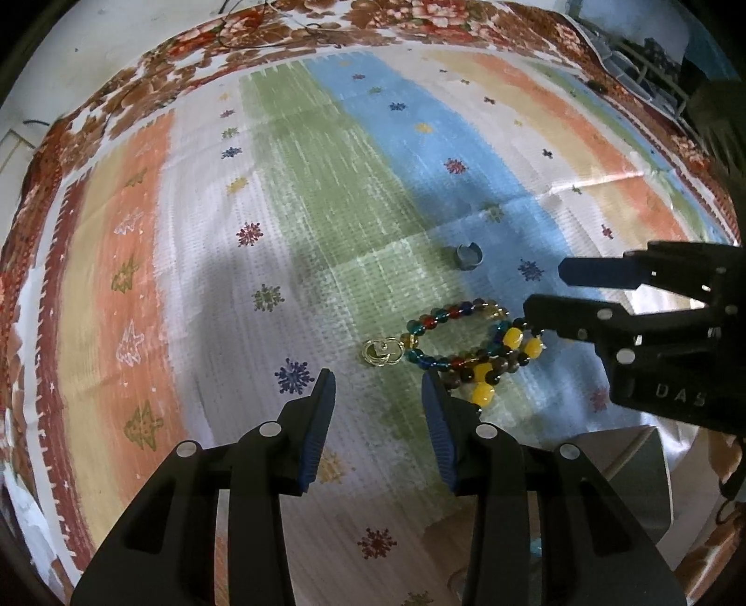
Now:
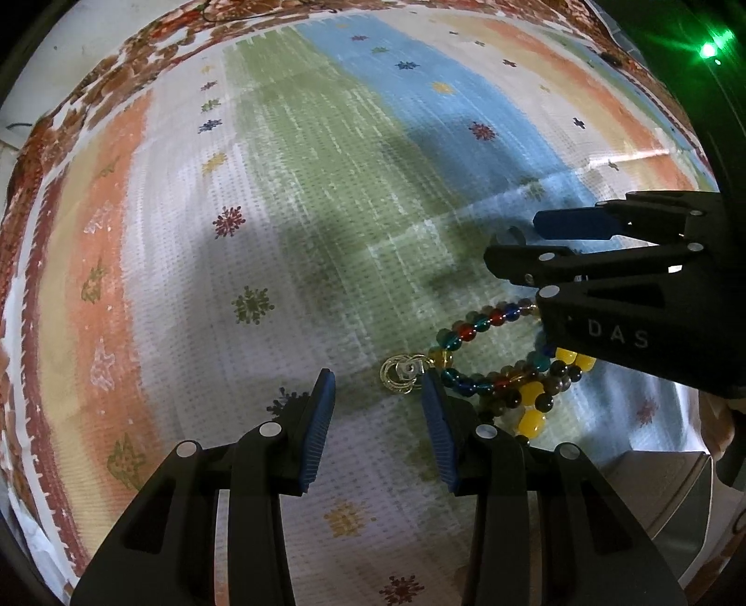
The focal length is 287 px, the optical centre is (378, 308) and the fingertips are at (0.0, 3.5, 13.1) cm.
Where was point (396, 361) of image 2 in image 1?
[375, 342]
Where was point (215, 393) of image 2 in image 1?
[233, 362]
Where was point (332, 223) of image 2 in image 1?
[330, 239]
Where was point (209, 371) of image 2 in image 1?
[230, 345]
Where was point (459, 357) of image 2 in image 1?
[424, 341]
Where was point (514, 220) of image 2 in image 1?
[474, 238]
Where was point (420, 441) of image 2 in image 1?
[392, 404]
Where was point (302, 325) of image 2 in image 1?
[305, 313]
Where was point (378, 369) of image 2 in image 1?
[360, 347]
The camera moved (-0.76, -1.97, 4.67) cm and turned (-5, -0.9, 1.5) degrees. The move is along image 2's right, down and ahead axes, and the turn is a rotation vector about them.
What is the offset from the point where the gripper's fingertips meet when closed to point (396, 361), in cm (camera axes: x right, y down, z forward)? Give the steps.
Same point in image 1: (375, 342)
Lens distortion: small
With the camera's turn undone = (375, 342) rotated by (5, 0.9, -1.5) degrees = (380, 317)
Disparity in y = 317 - 361 = -44 px
Pixels from centre = 317 - 308 = 9 px
Depth = (focal length * move down - pixels from centre * move ahead) / disparity = (287 * (-1.97) - 9 * 4.67) / (-44) = (-565.39 - 42.03) / (-44) = -607.42 / (-44) = 13.8 cm
Right of the camera = (x - centre x) * depth / focal length = (396 - 378) * 13.8 / 287 = 0.9 cm
Down from the camera = (y - centre y) * depth / focal length = (361 - 308) * 13.8 / 287 = 2.5 cm
From the fingertips = (right, down, depth) - fingertips = (0.9, 2.5, 13.8) - (0.0, 3.5, 13.1) = (0.9, -1.0, 0.7) cm
Between the fingers? maybe
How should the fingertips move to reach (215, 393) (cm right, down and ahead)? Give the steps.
Same point in image 1: (233, 362)
Lens distortion: too large to triangulate
Depth ≈ 12.4 cm
Right of the camera ≈ -8.2 cm
Down from the camera ≈ 4.3 cm
From the fingertips = (right, down, depth) - fingertips = (-8.2, 4.3, 12.4) - (0.0, 3.5, 13.1) = (-8.2, 0.8, -0.7) cm
Between the fingers? no
